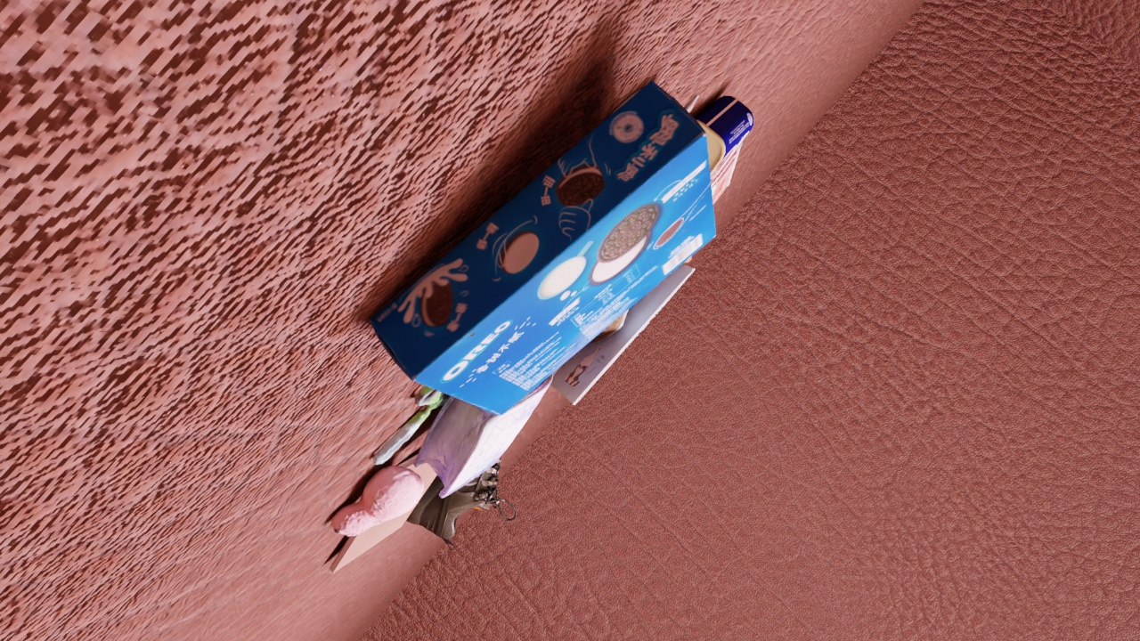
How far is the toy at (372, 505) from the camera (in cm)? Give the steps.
Edges: (330, 523), (424, 481)
Actual size ≈ 11.2 cm
Apparent size = √((424 − 330)² + (523 − 481)²) = 103 px
Focal length ≈ 820 px
Depth = focal length × actual size / apparent size = 820 × 11.2 / 103 = 89.2 cm
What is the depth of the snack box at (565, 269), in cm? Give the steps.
Edges: (408, 378), (702, 127)
Actual size ≈ 27.8 cm
Apparent size = √((702 − 408)² + (378 − 127)²) = 387 px
Depth = focal length × actual size / apparent size = 820 × 27.8 / 387 = 58.9 cm
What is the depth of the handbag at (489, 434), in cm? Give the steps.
Edges: (549, 377), (440, 494)
Actual size ≈ 18.0 cm
Apparent size = √((549 − 440)² + (494 − 377)²) = 160 px
Depth = focal length × actual size / apparent size = 820 × 18.0 / 160 = 92.2 cm
